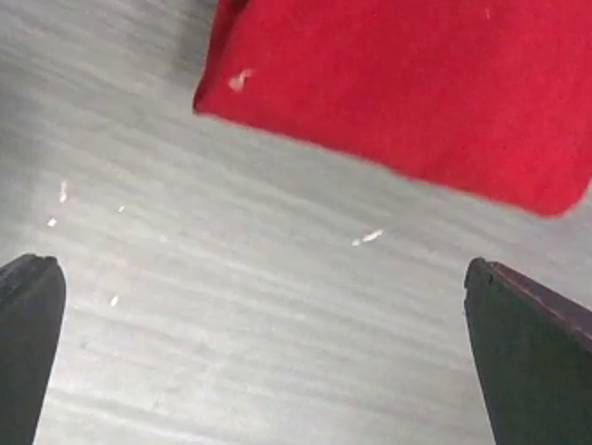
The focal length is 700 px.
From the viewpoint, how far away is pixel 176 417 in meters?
0.414

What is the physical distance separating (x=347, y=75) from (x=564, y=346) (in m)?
0.252

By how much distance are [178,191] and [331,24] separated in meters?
0.131

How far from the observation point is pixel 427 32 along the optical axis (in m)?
0.346

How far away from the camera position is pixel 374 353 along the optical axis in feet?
1.500

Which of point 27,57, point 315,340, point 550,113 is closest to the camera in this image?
point 27,57

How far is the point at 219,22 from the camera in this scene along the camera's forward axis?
0.325m

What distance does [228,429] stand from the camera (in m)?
0.427

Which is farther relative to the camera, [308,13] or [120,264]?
[120,264]

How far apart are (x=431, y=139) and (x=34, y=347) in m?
0.270

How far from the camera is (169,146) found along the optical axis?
38.8 centimetres

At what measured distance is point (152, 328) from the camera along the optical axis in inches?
15.75

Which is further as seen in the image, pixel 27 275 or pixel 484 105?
pixel 484 105

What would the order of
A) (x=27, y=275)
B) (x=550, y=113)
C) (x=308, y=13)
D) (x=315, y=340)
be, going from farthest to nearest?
(x=315, y=340)
(x=550, y=113)
(x=308, y=13)
(x=27, y=275)

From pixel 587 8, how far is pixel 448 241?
168 millimetres

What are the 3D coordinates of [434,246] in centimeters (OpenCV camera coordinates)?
(9.1, 1.5, 46.3)

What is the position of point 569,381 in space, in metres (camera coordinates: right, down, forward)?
(0.039, 0.023, 0.102)

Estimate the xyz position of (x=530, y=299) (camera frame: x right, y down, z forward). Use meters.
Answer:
(0.039, 0.013, 0.117)

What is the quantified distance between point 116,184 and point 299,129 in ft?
0.362

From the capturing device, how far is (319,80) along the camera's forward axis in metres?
0.334

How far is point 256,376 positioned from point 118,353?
0.086 metres

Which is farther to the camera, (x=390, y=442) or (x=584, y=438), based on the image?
(x=390, y=442)

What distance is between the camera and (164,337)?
0.404 meters
